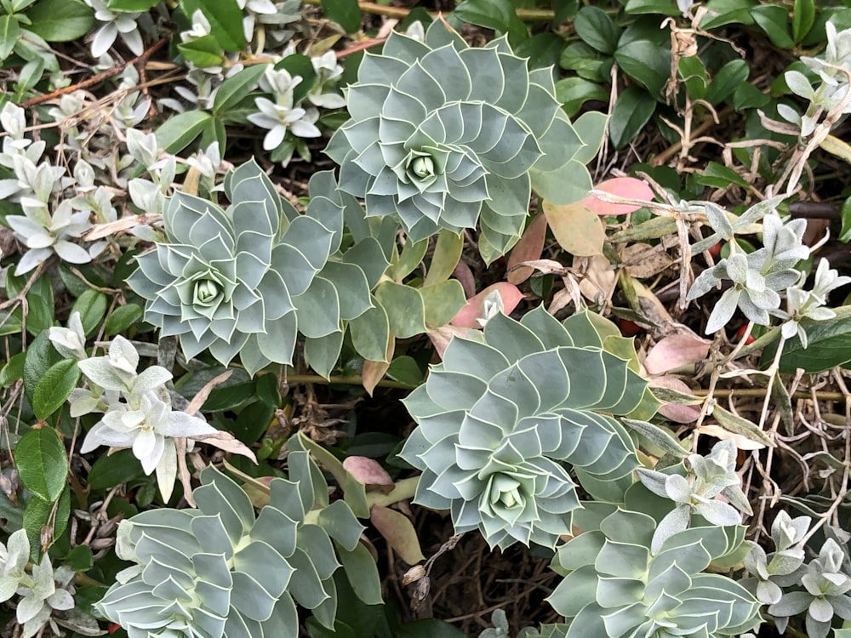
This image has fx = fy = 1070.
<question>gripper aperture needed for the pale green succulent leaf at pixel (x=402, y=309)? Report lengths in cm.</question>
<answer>about 1.1 centimetres</answer>
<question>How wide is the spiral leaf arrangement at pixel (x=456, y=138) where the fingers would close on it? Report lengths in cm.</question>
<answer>about 6.4 centimetres</answer>
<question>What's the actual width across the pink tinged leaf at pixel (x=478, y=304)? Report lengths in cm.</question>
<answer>about 1.0 centimetres</answer>
